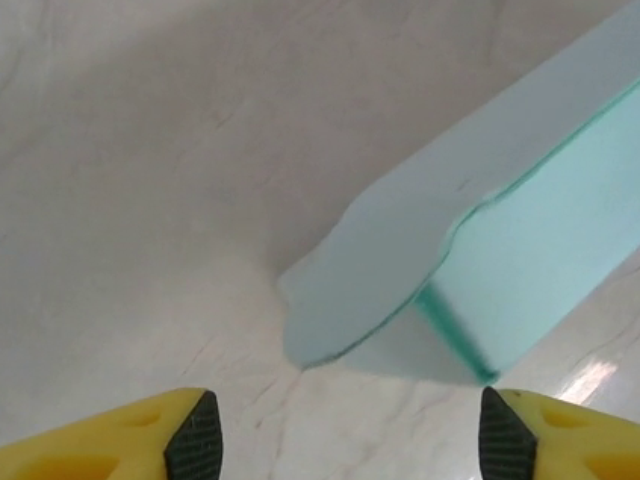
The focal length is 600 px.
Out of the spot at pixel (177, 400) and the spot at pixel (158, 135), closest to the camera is the spot at pixel (177, 400).
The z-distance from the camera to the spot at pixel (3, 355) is 20.3 centimetres.
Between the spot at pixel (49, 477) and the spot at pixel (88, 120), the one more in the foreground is the spot at pixel (49, 477).
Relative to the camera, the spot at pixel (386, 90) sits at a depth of 23.5 centimetres.
